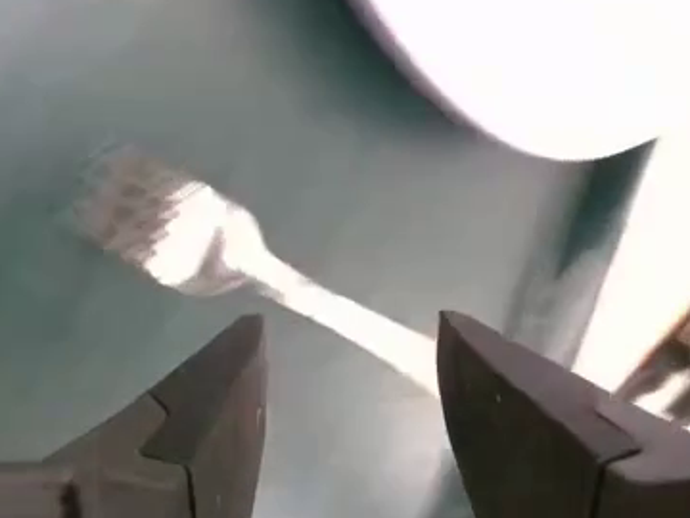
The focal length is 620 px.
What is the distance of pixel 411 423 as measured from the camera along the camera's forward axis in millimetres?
262

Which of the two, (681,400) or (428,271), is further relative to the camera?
(681,400)

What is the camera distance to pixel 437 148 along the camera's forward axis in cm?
24.5

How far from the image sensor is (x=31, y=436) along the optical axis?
176mm

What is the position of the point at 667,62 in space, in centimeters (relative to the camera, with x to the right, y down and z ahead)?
(14.1, -8.7, 28.0)

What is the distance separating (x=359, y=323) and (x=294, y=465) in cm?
5.7

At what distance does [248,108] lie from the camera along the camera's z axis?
0.649ft

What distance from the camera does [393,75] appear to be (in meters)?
0.228

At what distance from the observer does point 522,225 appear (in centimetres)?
28.0

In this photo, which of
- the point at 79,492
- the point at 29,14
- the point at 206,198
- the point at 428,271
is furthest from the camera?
the point at 428,271

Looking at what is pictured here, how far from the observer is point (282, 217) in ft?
0.695

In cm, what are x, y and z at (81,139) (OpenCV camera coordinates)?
(-7.5, -3.4, 17.0)

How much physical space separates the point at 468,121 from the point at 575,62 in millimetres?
80

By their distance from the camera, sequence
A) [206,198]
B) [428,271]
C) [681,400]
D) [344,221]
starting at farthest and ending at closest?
[681,400]
[428,271]
[344,221]
[206,198]

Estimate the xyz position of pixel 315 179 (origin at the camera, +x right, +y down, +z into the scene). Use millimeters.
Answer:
(-11, -28, 217)

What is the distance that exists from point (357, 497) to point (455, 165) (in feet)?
0.452

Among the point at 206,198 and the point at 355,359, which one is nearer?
the point at 206,198

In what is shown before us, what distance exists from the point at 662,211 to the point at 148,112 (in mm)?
283

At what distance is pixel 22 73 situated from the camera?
15.8 centimetres

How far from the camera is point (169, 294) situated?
193mm

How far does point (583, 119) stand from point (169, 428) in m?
0.222

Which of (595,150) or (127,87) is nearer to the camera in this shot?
(127,87)
